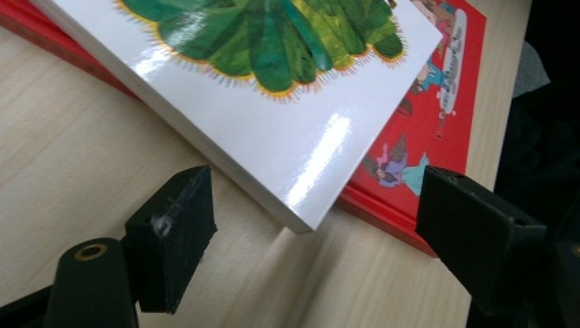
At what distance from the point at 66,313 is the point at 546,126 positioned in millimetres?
415

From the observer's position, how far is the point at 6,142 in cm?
9.4

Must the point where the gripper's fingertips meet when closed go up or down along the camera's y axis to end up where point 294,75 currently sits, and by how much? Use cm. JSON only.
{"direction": "up", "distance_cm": 4.1}

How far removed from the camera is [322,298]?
4.62 inches

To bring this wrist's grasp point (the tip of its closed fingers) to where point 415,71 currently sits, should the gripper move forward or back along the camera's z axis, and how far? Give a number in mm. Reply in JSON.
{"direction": "forward", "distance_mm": 25}

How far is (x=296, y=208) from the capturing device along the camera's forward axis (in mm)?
98

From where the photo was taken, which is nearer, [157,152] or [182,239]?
[182,239]

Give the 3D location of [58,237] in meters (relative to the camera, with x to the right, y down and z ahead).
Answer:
(-0.073, 0.023, 0.093)

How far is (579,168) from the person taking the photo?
0.28 m

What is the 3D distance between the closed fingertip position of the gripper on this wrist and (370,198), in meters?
0.03

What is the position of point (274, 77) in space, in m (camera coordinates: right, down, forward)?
(-0.006, -0.032, 0.108)

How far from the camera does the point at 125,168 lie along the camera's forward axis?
0.10 meters

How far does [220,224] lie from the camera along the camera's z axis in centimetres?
11.1

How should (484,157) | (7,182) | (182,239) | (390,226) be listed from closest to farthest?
1. (182,239)
2. (7,182)
3. (390,226)
4. (484,157)

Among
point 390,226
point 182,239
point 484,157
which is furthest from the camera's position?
point 484,157

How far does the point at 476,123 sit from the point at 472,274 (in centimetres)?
14.3

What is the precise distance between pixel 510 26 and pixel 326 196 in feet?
0.80

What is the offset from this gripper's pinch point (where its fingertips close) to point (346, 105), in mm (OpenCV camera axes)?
(13, -30, 3)

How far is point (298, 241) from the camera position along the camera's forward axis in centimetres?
12.1

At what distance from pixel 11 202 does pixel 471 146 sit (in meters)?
0.21

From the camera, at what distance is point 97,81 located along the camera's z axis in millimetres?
109

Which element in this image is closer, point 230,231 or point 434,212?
point 434,212

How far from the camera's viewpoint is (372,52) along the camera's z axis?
131 mm

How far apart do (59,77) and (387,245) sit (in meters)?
0.15

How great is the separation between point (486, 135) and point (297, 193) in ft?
0.49

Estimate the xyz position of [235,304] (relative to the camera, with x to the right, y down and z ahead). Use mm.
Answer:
(-19, 50, 106)

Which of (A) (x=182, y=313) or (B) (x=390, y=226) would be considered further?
(B) (x=390, y=226)
